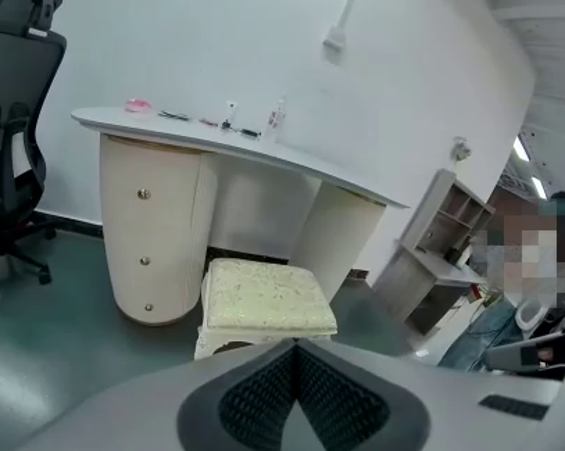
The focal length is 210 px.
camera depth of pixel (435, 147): 1.135 m
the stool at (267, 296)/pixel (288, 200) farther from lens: pixel (288, 200)
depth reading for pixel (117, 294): 0.657 m
